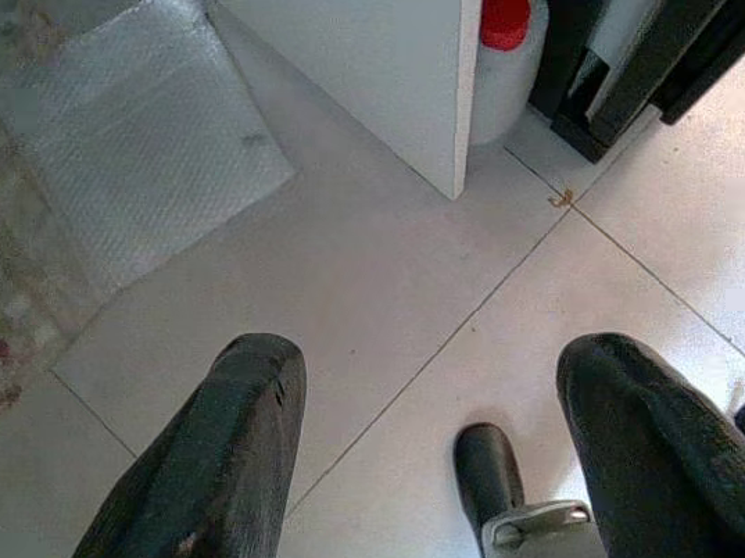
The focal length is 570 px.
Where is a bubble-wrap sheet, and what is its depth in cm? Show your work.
Position in the image: (140, 132)
Edges: (84, 35), (199, 237)
Span in the image = √((199 − 84)² + (237 − 35)²) = 232 px
True span ≈ 29.3 cm
Distance = focal length × true span ÷ span in the image = 570 × 29.3 ÷ 232 = 72.0 cm
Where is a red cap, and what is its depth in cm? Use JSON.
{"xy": [498, 35], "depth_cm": 42.9}
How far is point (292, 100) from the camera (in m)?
0.676
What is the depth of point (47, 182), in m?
0.694
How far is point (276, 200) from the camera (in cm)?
67.4
